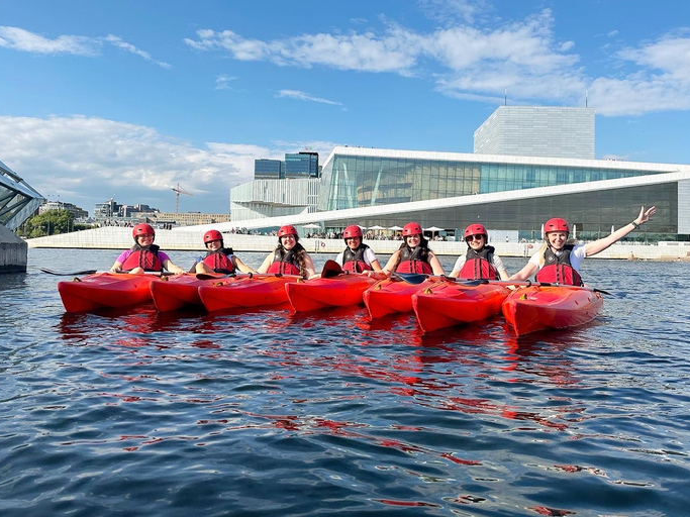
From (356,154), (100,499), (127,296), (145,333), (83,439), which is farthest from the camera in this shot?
(356,154)

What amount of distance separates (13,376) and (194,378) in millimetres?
2077

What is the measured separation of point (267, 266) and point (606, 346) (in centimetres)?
832

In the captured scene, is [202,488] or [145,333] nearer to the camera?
[202,488]

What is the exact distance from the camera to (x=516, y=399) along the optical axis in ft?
19.1

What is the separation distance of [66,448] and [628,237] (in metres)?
73.8

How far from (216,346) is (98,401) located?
294 centimetres

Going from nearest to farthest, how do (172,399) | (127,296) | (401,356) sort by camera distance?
(172,399)
(401,356)
(127,296)

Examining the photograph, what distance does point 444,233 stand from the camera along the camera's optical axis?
6779cm

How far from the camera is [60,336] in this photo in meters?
9.21

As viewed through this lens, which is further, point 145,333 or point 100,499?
point 145,333

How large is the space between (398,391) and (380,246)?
5692 centimetres

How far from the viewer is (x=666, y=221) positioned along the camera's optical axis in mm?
67710

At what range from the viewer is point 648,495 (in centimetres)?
361

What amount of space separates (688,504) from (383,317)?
8.10m

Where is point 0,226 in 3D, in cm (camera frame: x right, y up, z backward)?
(-1408, 130, -2325)

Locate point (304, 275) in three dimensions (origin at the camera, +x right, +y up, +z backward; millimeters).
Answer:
(-967, -401, -13442)

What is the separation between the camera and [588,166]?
228 ft

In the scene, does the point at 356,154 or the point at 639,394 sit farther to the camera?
the point at 356,154

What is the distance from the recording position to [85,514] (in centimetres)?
336

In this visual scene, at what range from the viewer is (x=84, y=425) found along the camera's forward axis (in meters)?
4.93

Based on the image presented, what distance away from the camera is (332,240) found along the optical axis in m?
66.3

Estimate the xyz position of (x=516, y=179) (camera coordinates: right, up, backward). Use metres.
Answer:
(21.62, 9.98, -69.57)
